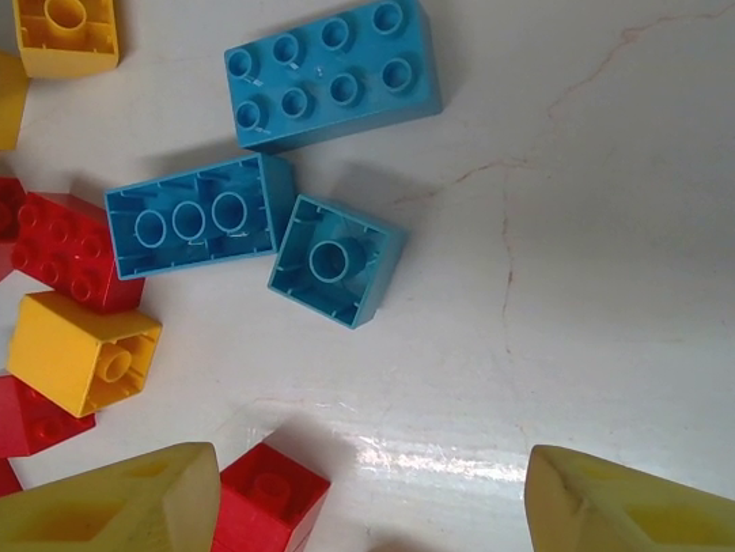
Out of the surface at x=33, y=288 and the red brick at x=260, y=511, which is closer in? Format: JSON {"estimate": "red brick at x=260, y=511"}
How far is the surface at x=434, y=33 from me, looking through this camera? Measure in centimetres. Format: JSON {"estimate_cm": 16.7}
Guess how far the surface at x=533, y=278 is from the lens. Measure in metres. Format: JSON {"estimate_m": 0.164}
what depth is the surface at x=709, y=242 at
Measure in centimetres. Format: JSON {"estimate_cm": 14.8}
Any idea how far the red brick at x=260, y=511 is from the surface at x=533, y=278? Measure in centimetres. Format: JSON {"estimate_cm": 11.2}
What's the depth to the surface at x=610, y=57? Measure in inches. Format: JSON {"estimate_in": 6.0}
